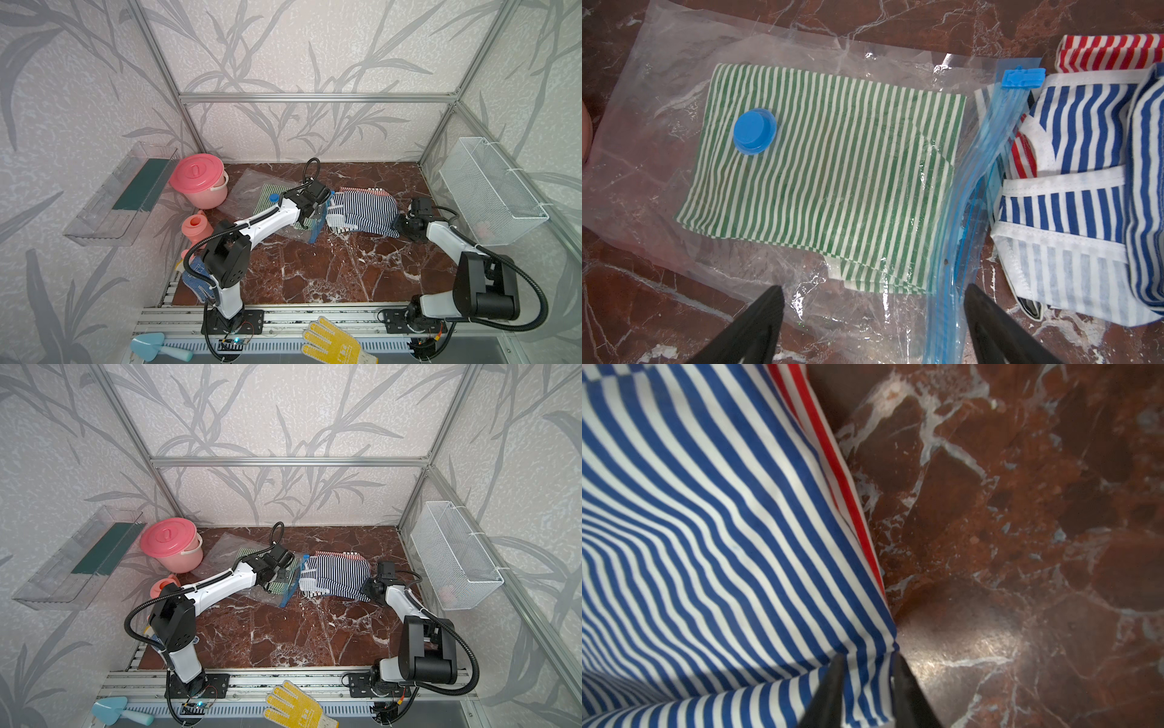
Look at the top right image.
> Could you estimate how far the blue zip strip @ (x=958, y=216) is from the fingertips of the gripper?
About 135 mm.
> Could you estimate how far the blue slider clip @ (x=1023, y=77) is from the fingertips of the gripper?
About 206 mm.
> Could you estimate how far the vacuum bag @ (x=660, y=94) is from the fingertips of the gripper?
About 362 mm.
